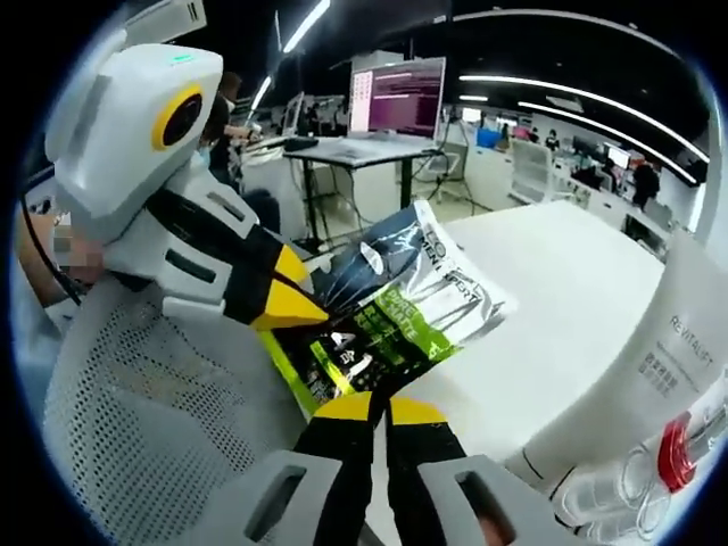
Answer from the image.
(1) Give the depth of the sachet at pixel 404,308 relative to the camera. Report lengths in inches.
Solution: Close to 6.1 inches.
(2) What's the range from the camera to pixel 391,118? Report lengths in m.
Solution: 0.538 metres from the camera.
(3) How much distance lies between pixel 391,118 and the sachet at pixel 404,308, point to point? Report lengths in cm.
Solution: About 60.1 centimetres apart.
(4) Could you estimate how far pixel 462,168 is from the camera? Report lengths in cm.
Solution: About 270.9 centimetres from the camera.
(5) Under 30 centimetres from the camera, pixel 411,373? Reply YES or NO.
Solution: YES
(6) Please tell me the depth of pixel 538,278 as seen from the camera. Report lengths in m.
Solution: Pixel 538,278 sits about 0.320 metres away.
